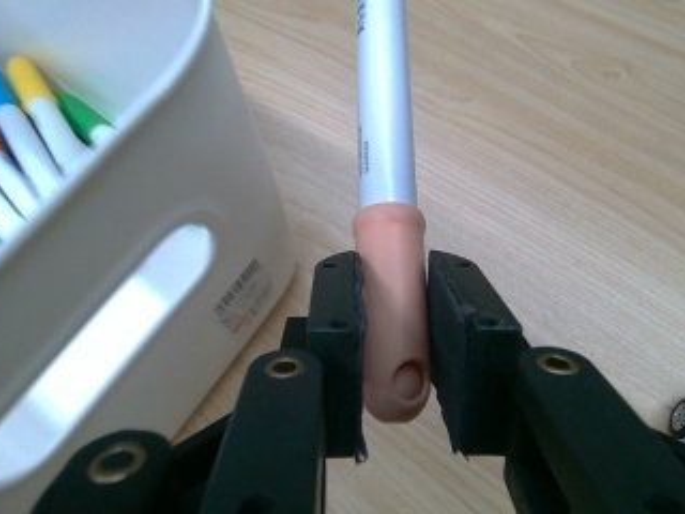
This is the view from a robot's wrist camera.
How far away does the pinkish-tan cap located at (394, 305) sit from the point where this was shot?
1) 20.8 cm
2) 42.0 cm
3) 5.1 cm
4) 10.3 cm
4
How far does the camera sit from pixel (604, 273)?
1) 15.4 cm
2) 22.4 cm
2
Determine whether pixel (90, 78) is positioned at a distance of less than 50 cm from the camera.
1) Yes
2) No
1
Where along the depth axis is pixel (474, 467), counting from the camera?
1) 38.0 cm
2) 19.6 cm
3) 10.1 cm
2
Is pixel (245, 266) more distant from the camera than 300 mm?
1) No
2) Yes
1
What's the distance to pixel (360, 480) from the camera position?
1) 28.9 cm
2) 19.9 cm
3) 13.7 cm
2
